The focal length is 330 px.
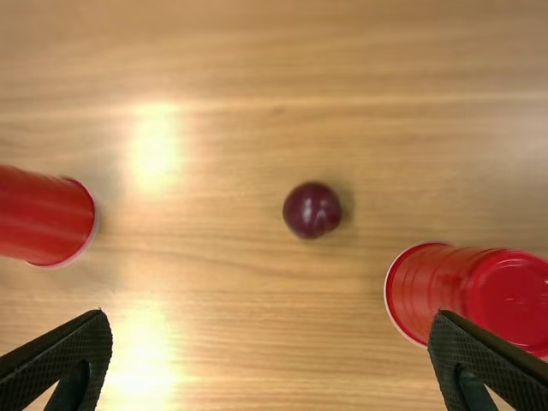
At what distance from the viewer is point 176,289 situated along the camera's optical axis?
0.316 m

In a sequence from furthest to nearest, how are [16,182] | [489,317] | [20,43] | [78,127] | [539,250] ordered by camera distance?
[20,43] > [78,127] > [539,250] > [16,182] > [489,317]

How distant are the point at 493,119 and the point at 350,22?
7.05 inches

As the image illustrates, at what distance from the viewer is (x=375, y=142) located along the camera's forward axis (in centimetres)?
33.0

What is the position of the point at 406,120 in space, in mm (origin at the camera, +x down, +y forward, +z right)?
(-87, 332, 138)

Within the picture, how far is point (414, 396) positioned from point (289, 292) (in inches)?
5.38

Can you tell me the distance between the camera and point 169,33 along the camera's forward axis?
1.234 ft

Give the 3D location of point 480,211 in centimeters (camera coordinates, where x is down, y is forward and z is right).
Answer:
(0.4, 30.8, 19.8)

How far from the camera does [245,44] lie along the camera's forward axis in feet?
1.197

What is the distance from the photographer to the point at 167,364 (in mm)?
303

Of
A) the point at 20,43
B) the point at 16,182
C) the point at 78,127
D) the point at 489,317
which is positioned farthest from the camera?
the point at 20,43

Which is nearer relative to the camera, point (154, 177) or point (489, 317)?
point (489, 317)

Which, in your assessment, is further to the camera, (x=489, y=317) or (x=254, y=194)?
(x=254, y=194)

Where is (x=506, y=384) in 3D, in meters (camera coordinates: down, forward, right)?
(0.035, 0.064, 0.046)

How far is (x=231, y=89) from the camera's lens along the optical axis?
0.355 metres

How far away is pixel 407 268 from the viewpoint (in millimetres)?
278

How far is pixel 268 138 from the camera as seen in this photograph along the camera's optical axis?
1.117ft

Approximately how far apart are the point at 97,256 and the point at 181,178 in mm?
114

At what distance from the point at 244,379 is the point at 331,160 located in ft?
0.723

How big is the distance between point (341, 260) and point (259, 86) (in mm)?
200

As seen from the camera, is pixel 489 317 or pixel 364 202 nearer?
pixel 489 317

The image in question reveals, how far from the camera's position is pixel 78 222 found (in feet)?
1.036

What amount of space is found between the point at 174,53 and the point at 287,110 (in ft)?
0.480
